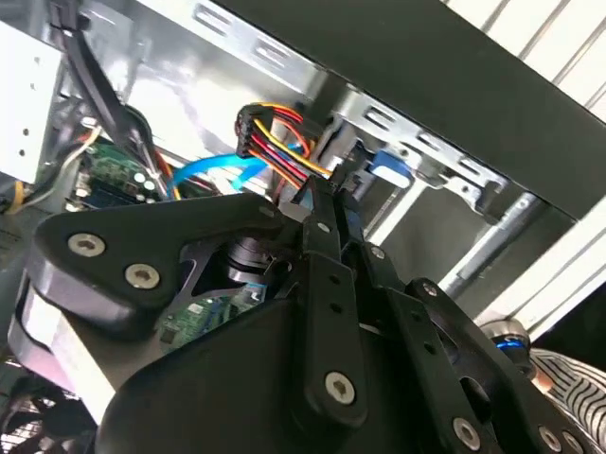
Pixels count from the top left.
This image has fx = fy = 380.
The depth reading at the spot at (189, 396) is 58 mm.
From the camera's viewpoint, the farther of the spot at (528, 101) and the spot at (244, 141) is the spot at (244, 141).
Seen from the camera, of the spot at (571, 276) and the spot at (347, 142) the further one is the spot at (571, 276).
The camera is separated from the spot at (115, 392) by 59 mm.
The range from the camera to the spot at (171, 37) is 279 mm.
